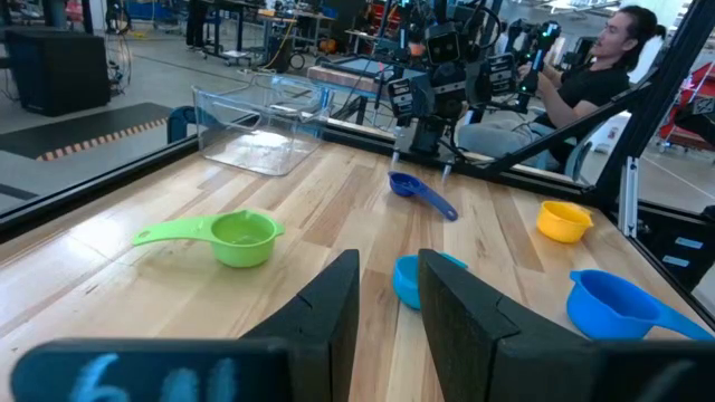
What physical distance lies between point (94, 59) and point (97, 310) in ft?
11.030

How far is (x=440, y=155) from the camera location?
739 mm

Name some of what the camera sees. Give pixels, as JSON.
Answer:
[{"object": "person", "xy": [591, 77]}]

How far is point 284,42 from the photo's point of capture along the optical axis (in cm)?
422.3

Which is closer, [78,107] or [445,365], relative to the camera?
[445,365]

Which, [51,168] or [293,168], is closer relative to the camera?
[293,168]

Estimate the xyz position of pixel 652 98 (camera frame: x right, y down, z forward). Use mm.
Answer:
(498, -179, 609)

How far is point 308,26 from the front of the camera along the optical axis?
4.218 m

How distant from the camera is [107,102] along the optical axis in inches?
117.33

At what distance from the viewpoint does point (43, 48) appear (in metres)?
2.404

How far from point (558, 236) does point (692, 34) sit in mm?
387

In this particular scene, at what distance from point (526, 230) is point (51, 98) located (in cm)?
322.2

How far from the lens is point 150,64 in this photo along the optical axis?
4179 mm

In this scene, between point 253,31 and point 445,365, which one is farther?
point 253,31

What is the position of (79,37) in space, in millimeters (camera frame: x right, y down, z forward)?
(-2070, -1233, 2646)

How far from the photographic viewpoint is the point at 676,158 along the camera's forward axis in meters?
4.134

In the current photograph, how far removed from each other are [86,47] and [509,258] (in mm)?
3431

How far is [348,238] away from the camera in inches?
17.40
